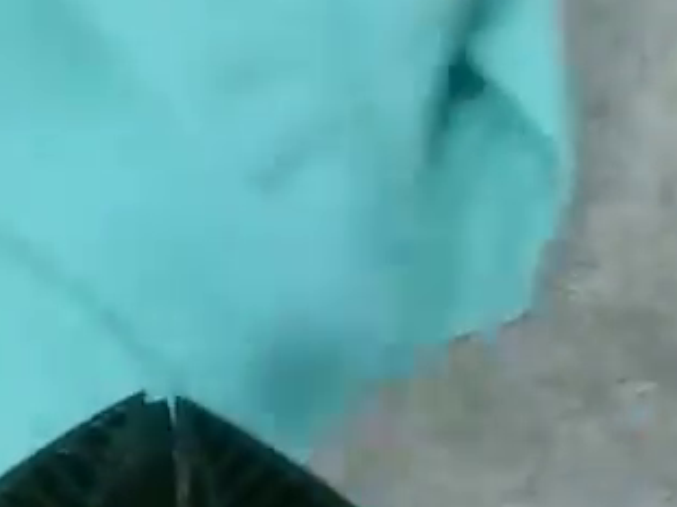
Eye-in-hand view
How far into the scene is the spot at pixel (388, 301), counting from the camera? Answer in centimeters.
Maybe 15.5 cm.

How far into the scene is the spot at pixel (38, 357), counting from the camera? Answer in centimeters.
Maybe 15.7 cm.

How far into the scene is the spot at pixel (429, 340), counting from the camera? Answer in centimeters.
Maybe 15.9 cm.

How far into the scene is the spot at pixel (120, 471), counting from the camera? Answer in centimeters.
Maybe 11.3 cm.

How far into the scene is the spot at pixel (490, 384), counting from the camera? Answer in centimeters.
Maybe 16.3 cm.

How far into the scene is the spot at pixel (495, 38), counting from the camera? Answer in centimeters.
Maybe 13.7 cm.

